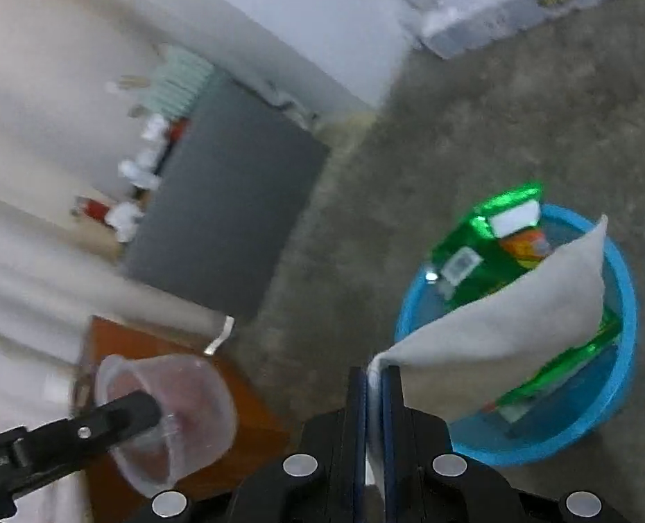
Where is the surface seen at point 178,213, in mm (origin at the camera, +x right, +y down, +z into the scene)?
(-367, -122, 1042)

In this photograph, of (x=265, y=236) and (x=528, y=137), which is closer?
(x=528, y=137)

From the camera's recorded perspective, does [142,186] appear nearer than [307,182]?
Yes

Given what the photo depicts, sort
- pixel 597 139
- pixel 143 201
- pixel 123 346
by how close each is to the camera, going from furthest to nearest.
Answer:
pixel 143 201 → pixel 123 346 → pixel 597 139

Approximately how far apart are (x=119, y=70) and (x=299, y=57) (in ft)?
1.89

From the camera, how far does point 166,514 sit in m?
0.06

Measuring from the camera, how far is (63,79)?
1038mm

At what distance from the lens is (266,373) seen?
104.0cm

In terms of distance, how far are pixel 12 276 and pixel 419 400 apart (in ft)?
4.11

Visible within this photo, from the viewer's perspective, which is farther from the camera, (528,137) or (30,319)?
(30,319)

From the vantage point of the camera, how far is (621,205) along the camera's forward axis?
0.50 metres

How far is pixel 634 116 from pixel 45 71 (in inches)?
57.58

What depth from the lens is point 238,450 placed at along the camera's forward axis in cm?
80.3

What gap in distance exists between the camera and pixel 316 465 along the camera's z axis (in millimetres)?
78

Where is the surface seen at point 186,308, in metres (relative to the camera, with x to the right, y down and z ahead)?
(-0.412, 0.137, 1.236)

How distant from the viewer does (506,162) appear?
2.316 feet

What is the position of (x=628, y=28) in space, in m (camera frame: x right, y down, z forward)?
(0.568, -0.467, 0.575)

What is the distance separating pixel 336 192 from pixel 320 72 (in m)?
0.34

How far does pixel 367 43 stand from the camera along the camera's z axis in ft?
3.64

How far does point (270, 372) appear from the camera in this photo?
3.365 ft

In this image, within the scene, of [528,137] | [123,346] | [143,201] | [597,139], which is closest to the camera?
[597,139]

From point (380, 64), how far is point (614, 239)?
0.88m

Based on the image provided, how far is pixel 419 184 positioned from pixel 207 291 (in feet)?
2.01
